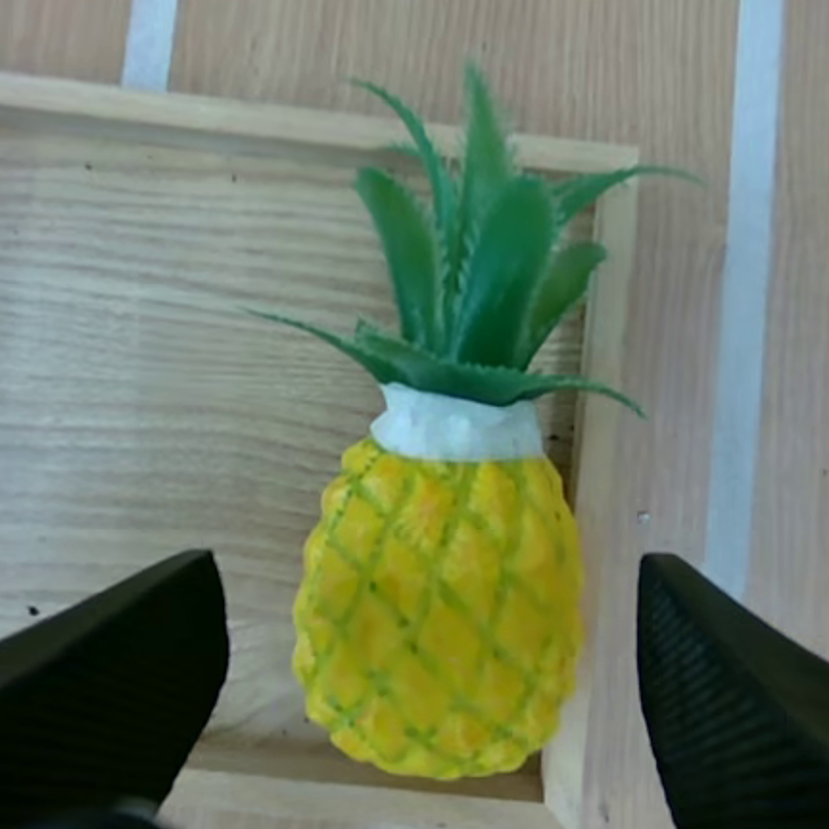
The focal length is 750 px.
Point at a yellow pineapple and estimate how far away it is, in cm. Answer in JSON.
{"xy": [444, 618], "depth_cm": 12.7}
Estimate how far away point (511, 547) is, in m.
0.13
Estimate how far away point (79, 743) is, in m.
0.08
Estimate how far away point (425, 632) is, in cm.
12.7
